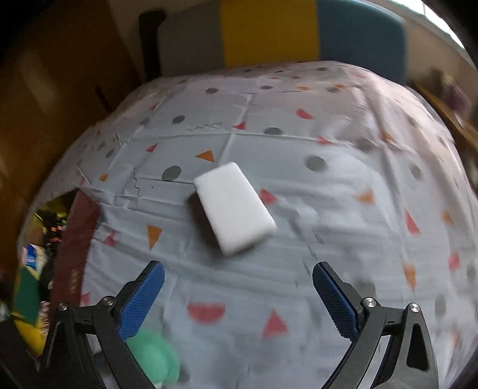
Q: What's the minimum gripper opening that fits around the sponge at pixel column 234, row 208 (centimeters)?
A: Probably around 5.7 centimeters.
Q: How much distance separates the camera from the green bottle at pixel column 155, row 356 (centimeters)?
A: Depth: 12.8 centimeters.
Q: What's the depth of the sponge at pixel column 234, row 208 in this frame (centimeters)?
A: 18.6 centimeters from the camera.
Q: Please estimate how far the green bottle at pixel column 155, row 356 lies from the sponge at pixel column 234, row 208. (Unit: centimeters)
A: Just about 18.2 centimeters.
